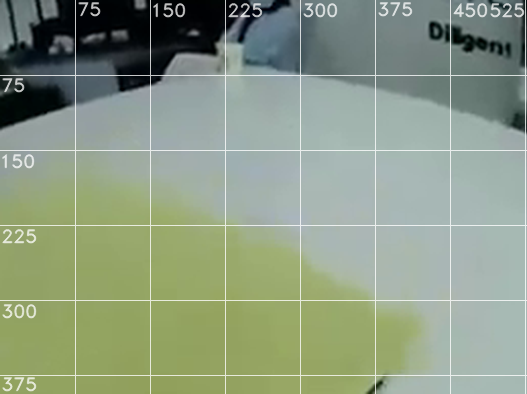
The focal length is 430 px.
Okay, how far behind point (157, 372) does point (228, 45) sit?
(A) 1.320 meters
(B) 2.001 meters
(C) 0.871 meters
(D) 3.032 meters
C
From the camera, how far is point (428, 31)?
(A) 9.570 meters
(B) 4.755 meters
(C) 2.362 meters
C
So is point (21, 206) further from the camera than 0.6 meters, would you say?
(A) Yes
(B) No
B
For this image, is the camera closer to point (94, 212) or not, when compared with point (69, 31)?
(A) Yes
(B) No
A
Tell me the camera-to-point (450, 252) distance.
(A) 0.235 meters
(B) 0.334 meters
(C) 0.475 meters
B
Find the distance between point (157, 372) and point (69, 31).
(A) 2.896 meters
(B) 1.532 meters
A
